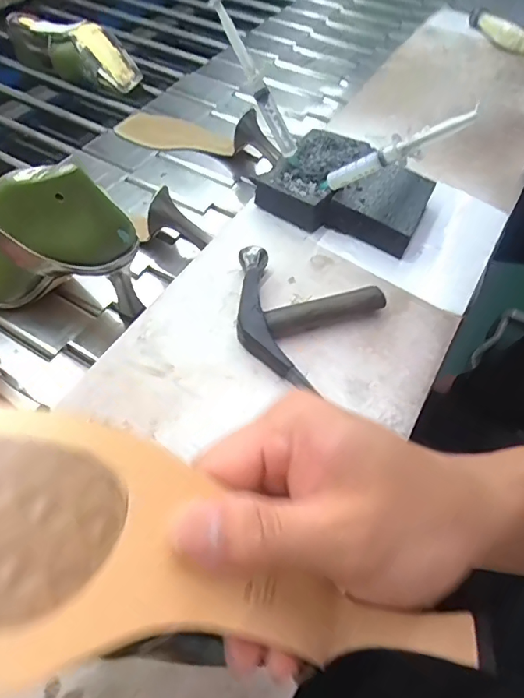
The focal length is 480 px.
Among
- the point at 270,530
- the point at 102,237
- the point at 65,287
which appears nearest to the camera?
the point at 270,530

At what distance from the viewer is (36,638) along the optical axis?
0.433 ft

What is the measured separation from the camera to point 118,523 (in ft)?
0.514

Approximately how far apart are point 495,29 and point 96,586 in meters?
0.915

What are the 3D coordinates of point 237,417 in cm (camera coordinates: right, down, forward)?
(-1.9, 5.4, 37.7)

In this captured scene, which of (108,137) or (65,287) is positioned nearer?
(65,287)

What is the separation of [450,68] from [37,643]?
827 mm

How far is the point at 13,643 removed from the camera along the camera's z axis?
0.423ft

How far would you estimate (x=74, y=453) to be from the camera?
157mm

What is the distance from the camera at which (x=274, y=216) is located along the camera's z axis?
1.654 feet

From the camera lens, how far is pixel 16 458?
148 millimetres

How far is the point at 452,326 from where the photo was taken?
0.436m

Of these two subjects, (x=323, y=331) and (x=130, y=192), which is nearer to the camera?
(x=323, y=331)

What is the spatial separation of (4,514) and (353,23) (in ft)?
3.623

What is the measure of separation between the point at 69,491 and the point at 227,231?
1.324ft

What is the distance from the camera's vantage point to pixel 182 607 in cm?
15.7

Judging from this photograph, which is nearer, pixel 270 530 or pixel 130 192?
pixel 270 530

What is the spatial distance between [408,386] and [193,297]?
208 mm

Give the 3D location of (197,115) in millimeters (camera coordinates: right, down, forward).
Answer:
(-99, -358, 736)

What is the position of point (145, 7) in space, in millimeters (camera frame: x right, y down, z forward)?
(-247, -724, 1017)

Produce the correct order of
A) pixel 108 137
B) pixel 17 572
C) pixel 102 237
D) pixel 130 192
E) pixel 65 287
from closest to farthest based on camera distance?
1. pixel 17 572
2. pixel 102 237
3. pixel 65 287
4. pixel 130 192
5. pixel 108 137

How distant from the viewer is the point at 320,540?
0.160 metres

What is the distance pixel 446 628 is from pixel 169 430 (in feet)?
0.759
